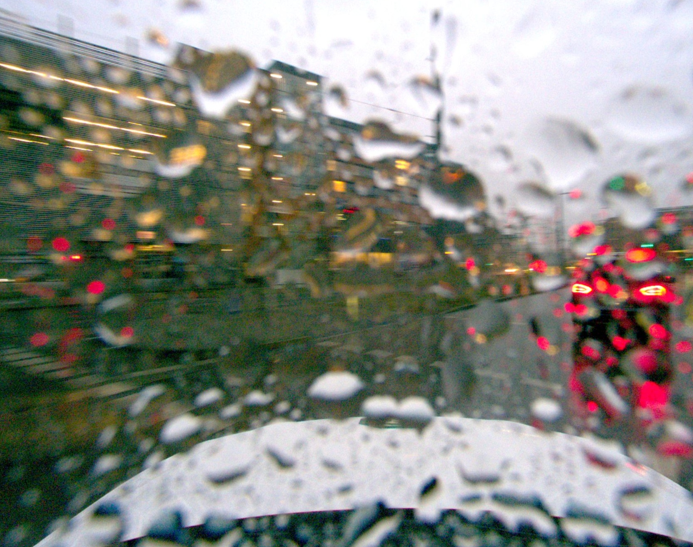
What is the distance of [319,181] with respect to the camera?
14.1 metres

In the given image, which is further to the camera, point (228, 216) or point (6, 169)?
point (228, 216)

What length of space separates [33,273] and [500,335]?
43.5 m

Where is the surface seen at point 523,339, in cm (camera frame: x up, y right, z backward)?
(-135, 371, -806)

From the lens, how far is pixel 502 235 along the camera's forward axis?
241ft

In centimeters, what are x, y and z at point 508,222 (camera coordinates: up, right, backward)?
(288, 941, -2228)

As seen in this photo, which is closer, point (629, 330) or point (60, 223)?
point (629, 330)

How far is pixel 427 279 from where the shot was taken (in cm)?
4464

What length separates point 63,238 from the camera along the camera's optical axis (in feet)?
131

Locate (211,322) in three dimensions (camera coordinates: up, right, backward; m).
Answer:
(-0.94, -2.57, -8.19)

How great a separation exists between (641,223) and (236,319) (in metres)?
8.09

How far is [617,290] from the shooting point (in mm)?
7384

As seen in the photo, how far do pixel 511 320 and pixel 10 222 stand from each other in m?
43.2

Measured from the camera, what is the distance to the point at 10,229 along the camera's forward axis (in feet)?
124

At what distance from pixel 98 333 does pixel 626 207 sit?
11312 mm

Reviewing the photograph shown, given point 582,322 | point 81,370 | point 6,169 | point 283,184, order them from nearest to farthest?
point 81,370
point 582,322
point 283,184
point 6,169

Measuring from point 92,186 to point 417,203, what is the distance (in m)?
32.0

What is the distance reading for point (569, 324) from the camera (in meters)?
7.89

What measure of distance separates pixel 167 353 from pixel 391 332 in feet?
14.7

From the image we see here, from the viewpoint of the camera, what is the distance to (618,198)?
731 cm

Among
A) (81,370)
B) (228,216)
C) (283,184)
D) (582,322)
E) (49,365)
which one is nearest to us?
(81,370)

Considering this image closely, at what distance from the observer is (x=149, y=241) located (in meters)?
21.3

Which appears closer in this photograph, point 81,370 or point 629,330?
point 81,370
